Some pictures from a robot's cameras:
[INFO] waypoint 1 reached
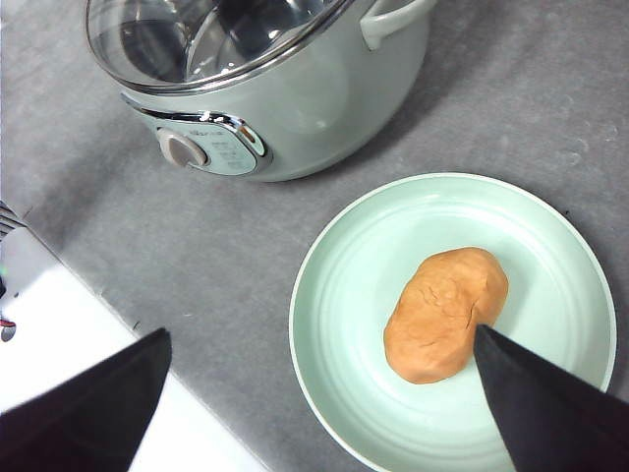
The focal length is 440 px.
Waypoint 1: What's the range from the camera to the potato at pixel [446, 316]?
0.247 m
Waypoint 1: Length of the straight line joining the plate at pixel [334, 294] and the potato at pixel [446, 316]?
0.102 m
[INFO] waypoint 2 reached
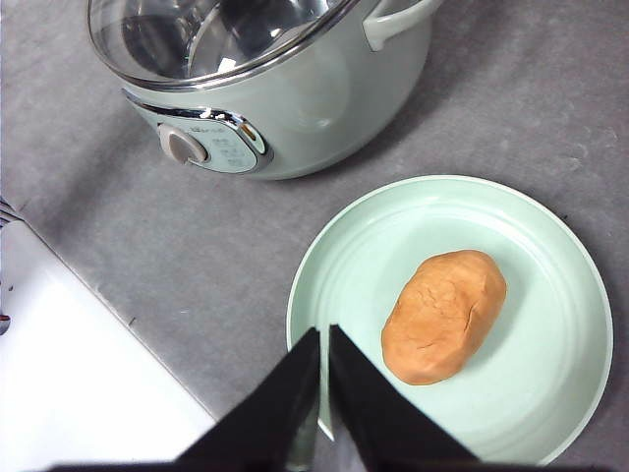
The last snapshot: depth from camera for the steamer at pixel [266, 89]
0.275 m
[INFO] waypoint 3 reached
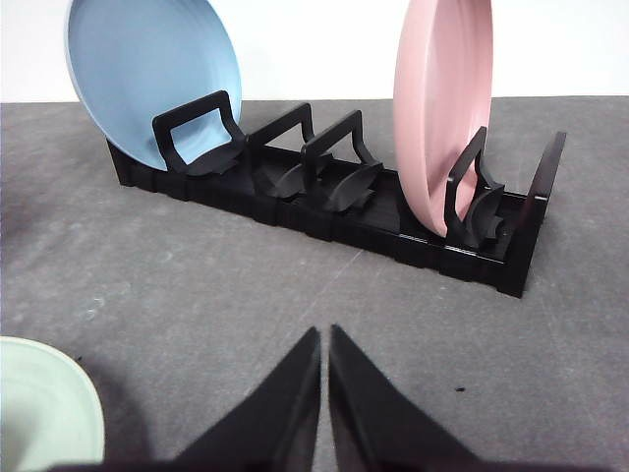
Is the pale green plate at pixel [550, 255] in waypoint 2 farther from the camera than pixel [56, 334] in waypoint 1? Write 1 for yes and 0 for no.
0
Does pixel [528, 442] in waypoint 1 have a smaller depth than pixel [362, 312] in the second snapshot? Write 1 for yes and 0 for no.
1
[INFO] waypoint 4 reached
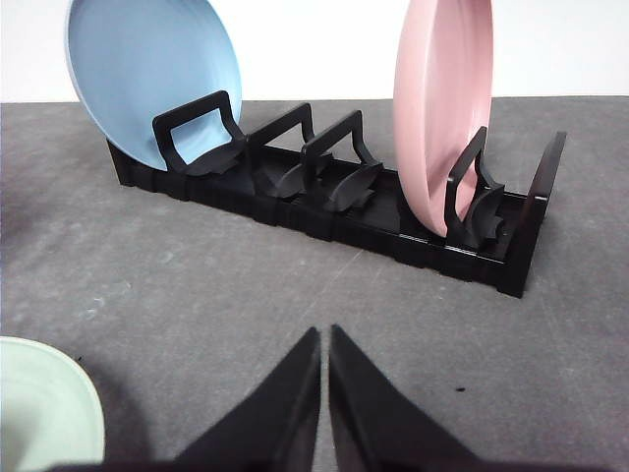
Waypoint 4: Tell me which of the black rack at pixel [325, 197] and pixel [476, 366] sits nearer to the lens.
pixel [476, 366]
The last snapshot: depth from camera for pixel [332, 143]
0.382 m
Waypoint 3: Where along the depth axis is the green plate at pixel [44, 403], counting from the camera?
0.239 m
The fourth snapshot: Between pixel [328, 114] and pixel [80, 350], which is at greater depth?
pixel [328, 114]
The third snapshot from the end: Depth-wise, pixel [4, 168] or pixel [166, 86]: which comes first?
pixel [166, 86]
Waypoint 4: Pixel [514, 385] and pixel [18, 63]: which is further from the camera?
pixel [18, 63]
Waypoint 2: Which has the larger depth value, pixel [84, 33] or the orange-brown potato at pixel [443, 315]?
pixel [84, 33]
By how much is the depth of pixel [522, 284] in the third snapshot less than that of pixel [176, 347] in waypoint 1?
0.065 m
